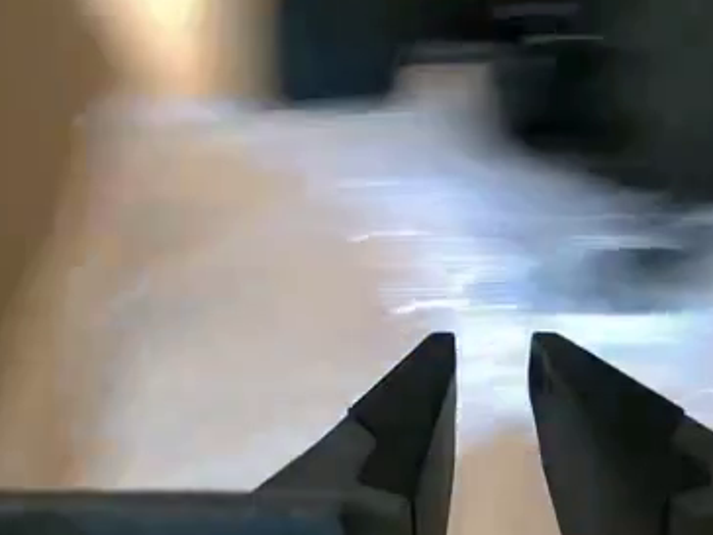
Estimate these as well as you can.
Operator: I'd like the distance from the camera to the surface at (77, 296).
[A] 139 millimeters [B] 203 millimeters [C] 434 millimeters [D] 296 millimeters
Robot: [D] 296 millimeters
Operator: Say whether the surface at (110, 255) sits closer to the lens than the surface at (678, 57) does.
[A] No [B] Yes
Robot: [A] No
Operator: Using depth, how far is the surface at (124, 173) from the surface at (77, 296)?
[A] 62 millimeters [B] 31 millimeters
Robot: [A] 62 millimeters
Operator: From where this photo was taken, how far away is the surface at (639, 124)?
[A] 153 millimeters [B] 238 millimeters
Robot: [A] 153 millimeters
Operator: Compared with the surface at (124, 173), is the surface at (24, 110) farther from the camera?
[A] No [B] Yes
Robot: [A] No
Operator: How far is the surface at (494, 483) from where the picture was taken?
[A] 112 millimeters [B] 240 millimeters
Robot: [B] 240 millimeters
